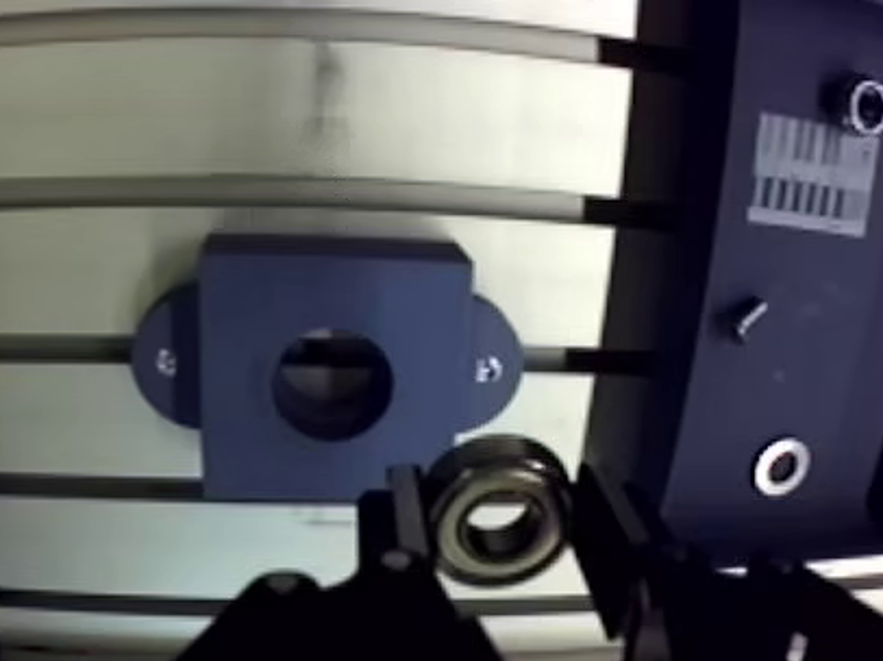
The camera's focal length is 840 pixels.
Find the true width of the housing. Measure in centimeters.
Answer:
~7.9 centimeters
checking depth order, the bearing or the short screw nearer the camera?
Answer:
The bearing
What does the housing measure lengthwise? Measure in centimeters.
Answer:
~11.8 centimeters
If I drew a straight line from the short screw at (740, 318) to the bright washer at (781, 466), how long would it be? Measure in centimeters.
Answer:
~6.9 centimeters
Which of these two is further from the camera: the housing, the bright washer?
Answer:
The bright washer
